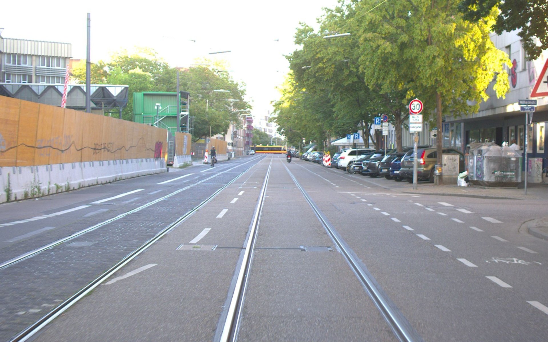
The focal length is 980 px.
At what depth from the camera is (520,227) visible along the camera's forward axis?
63.9 feet

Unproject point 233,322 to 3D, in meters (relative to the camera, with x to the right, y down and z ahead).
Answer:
(-0.33, 1.33, 8.44)

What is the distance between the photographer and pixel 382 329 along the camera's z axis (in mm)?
8209

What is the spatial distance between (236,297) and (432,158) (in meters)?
36.2

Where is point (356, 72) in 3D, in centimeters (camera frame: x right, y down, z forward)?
(455, -513, 5302)

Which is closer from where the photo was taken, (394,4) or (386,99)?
(394,4)

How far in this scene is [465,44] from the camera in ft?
137

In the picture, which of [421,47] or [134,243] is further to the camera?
[421,47]

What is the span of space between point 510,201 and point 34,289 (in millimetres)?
19918

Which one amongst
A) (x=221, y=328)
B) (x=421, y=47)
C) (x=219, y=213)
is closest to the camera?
(x=221, y=328)

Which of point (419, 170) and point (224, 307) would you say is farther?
point (419, 170)

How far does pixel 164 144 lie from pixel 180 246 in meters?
49.9

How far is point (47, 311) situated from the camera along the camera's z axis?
885cm

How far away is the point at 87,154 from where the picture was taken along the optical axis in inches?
1534

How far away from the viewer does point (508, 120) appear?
5055 cm

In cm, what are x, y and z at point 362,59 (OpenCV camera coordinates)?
(488, -581, 5306)

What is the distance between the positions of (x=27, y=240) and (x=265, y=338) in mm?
8390

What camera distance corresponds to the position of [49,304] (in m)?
9.25

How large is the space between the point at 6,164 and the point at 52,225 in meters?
10.4

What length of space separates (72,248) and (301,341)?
7.28 meters

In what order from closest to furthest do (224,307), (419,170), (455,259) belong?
(224,307)
(455,259)
(419,170)

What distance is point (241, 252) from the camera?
45.1 feet

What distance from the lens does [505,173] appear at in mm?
37191
